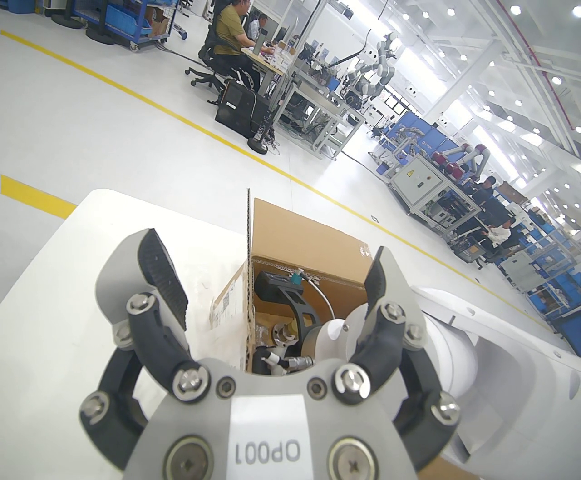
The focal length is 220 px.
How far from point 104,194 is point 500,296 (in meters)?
6.20

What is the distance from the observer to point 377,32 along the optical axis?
490.7 centimetres

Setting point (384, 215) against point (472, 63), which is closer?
point (384, 215)

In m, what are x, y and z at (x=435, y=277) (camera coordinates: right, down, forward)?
(2.199, 0.578, 2.929)

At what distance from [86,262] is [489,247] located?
20.461 feet

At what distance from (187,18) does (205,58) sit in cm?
429.3

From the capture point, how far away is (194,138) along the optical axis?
1967 mm

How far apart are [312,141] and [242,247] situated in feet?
12.64

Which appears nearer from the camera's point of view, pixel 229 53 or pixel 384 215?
pixel 229 53

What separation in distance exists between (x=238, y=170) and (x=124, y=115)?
3.204ft

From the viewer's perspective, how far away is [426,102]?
19.297ft

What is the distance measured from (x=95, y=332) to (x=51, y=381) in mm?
71

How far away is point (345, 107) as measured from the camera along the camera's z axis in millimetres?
3475

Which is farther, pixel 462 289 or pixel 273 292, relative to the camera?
pixel 462 289

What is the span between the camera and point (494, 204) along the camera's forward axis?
3961mm

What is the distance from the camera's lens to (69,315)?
0.939 feet

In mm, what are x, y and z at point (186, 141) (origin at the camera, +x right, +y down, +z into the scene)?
(-780, -826, 1871)

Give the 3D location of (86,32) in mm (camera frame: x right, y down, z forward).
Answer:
(-2161, -2302, 2154)

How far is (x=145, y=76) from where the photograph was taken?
2223mm

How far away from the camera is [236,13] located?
2254 millimetres

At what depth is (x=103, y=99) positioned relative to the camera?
1.61 m

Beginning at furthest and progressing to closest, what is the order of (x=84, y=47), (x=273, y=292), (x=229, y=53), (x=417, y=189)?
1. (x=417, y=189)
2. (x=229, y=53)
3. (x=84, y=47)
4. (x=273, y=292)

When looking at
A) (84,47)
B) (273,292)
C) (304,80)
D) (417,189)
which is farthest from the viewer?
(417,189)
